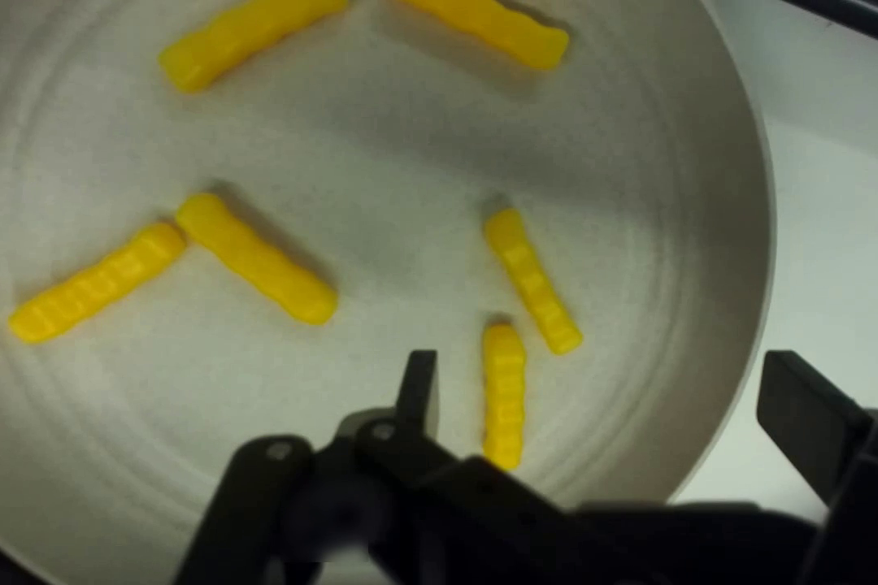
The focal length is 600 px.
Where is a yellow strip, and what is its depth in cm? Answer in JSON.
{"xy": [71, 301], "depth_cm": 17.2}
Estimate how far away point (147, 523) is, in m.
0.198
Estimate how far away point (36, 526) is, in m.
0.176
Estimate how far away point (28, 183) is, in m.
0.169
